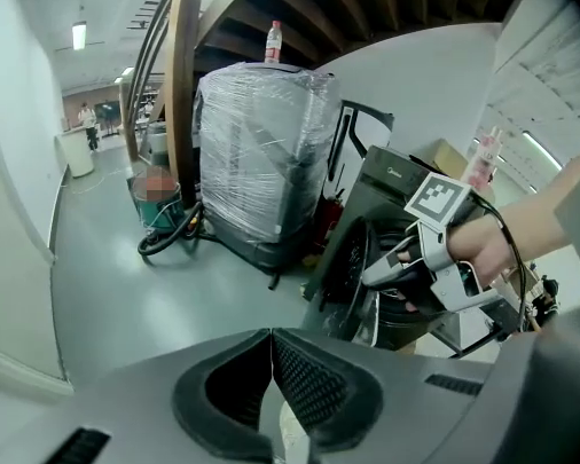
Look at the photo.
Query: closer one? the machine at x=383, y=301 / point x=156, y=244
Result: The machine at x=383, y=301.
